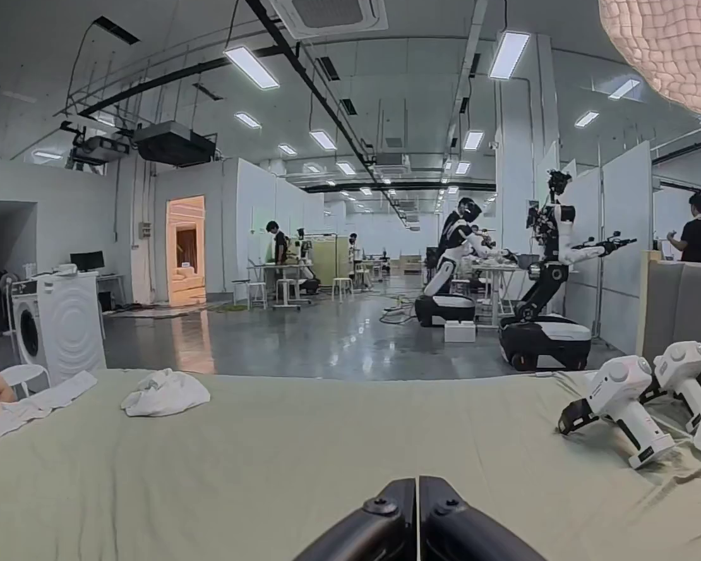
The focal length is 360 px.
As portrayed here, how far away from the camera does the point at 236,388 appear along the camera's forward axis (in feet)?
3.207

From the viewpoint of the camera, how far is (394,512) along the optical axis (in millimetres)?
74

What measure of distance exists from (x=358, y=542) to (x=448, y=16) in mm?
6485

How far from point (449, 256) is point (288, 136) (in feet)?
17.600

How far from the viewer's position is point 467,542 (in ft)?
0.195

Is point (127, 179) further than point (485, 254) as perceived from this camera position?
Yes

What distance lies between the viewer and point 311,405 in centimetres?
84.3

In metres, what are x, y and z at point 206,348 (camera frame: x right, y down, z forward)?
(-1.598, 0.693, 3.749)

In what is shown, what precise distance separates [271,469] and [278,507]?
0.110 metres

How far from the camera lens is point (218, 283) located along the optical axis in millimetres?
7106

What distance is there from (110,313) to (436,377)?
6.759m

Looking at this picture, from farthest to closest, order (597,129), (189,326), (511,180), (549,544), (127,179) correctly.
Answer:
1. (127,179)
2. (597,129)
3. (511,180)
4. (189,326)
5. (549,544)

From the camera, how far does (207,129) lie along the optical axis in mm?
7020

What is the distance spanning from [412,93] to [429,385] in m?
7.287

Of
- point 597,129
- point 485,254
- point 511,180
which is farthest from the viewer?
point 597,129

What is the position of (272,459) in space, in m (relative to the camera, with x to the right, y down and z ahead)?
(-0.152, 0.313, 0.588)

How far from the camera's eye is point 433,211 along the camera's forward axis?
7.134 m

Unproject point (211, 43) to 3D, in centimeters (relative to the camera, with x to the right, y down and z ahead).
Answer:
(-241.6, -382.0, 487.3)

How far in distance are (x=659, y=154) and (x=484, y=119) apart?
458.5 cm

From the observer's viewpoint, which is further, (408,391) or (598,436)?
(408,391)

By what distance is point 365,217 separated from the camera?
7388 mm

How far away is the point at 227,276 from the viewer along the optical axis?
7.059 meters

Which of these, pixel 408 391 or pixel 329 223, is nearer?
pixel 408 391
